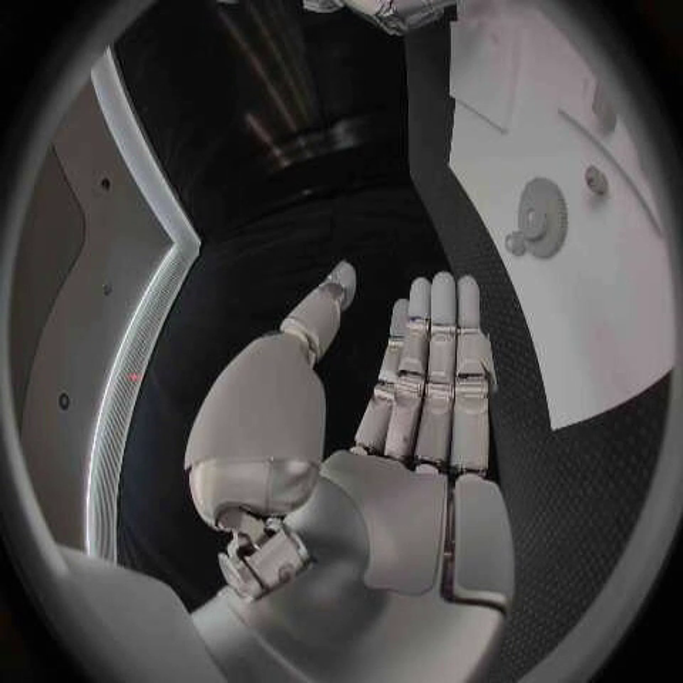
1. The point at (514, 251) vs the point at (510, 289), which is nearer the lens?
The point at (514, 251)
